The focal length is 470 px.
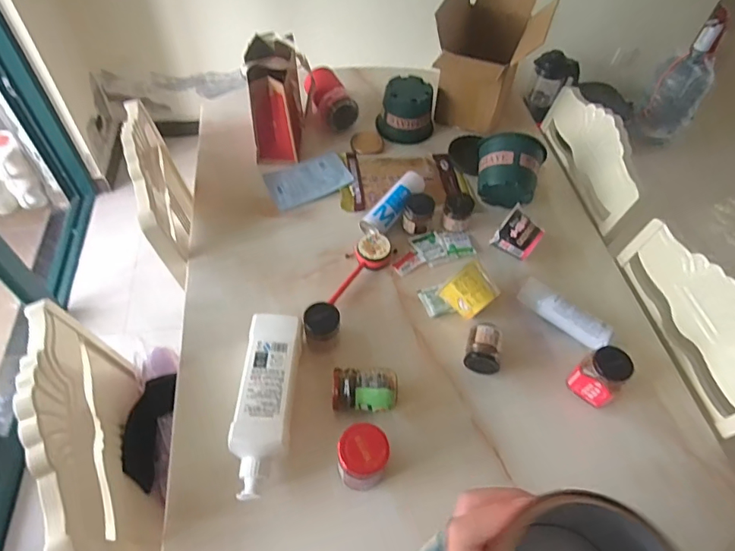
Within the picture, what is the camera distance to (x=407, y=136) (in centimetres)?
110.5

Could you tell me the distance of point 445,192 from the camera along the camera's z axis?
1014 millimetres

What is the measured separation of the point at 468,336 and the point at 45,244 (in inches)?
72.26

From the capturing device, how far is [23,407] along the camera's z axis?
0.561m

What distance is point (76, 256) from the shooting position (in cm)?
177.7

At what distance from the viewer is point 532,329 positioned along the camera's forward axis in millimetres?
844

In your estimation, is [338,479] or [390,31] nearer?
[338,479]

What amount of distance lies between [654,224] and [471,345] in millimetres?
425

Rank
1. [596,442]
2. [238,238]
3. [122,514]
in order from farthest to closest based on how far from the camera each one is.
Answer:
[238,238]
[596,442]
[122,514]

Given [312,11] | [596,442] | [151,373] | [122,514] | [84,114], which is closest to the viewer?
[122,514]

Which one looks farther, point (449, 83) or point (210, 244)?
point (449, 83)

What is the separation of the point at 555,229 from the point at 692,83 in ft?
5.075

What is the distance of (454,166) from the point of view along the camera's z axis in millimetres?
1065

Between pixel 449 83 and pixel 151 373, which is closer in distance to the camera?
pixel 151 373

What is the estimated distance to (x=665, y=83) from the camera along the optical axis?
213.0 cm

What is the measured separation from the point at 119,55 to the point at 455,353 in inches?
73.22

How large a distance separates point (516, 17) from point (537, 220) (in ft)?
1.623

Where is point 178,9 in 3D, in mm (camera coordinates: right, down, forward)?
(-757, -1063, 1884)

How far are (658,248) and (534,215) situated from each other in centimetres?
40.3

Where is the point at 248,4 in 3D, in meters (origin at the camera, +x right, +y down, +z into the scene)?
(-0.526, -1.198, 2.087)

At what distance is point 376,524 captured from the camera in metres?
0.658

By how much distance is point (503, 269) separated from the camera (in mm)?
924

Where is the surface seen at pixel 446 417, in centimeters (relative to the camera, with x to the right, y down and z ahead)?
(12.5, 22.6, 74.8)
